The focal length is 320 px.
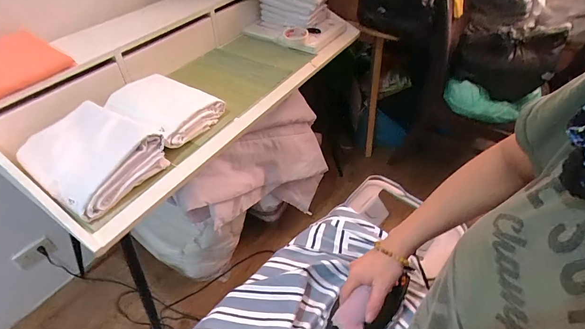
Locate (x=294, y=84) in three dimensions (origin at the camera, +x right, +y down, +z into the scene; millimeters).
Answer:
(5, -250, 1029)

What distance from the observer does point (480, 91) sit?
53.18 inches

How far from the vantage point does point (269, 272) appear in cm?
62.4

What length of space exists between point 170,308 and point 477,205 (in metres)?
1.164

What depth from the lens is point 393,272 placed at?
1.581 feet

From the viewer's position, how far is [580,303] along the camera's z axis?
0.636ft

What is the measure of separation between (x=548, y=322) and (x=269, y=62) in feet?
3.405

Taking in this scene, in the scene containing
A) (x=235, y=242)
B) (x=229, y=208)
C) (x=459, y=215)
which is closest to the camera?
(x=459, y=215)

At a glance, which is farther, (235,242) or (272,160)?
(235,242)

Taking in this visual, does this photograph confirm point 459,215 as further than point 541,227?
Yes

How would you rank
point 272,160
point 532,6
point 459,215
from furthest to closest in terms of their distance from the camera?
point 532,6 > point 272,160 > point 459,215

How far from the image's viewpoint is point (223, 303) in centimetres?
58.7

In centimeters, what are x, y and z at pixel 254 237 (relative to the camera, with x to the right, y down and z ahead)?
(-17.0, 32.6, 141.8)

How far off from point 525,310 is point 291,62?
3.314ft

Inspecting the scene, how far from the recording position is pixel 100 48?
110.9cm

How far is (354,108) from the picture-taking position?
1.665 meters

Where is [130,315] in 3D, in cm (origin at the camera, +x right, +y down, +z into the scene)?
(-63.0, 58.4, 120.7)

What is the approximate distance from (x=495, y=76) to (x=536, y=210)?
4.314 feet

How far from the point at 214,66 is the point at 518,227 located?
3.244 ft

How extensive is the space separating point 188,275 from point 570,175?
50.79 inches

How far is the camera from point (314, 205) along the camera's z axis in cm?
160.0

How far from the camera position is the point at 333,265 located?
24.42 inches

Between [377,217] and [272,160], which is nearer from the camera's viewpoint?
[377,217]
